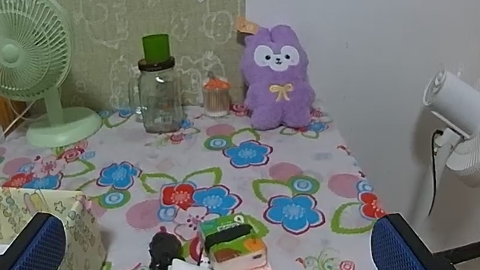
(1) Suppose a calibration error shifted a marker from the green fan at (x=18, y=32) to the purple plush at (x=279, y=97). In which direction is the shift, left or right?
Solution: Right.
(2) If a sideways scanning beam hits the purple plush at (x=279, y=97) after the green fan at (x=18, y=32), is it travelling toward the right or left?
Solution: Right.
(3) In a y-up frame laid over the photo, is the y component of the offset vector from the purple plush at (x=279, y=97) toward the green fan at (x=18, y=32) positive or negative?
Solution: Positive.
